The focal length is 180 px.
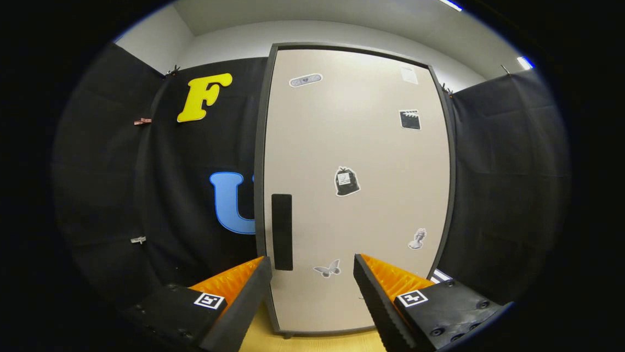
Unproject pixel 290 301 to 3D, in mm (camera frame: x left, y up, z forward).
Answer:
(45, -284, 272)

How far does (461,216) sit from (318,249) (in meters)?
0.990

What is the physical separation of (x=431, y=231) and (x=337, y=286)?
213mm

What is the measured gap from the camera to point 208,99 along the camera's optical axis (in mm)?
681

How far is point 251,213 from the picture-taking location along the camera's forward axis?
2.387ft

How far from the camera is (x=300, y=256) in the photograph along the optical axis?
27.1 cm

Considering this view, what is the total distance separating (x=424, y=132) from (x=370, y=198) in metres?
0.173

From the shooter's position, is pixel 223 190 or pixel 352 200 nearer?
pixel 352 200

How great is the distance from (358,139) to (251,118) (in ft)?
1.938

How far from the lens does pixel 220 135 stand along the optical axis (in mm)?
711

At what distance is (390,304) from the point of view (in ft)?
0.209

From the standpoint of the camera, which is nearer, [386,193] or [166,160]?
[386,193]

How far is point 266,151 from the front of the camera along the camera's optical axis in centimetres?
27.2

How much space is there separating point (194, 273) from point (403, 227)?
1056 mm

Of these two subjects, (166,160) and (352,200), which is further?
(166,160)

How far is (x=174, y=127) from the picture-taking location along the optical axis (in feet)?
2.228

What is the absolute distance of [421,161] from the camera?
271 millimetres

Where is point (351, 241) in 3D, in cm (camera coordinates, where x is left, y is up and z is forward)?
(-6.4, -12.3, 27.2)

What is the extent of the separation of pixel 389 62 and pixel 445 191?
1.037ft

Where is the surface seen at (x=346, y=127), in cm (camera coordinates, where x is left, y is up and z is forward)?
(-5.4, 8.8, 27.3)

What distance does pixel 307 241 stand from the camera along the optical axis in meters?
0.271
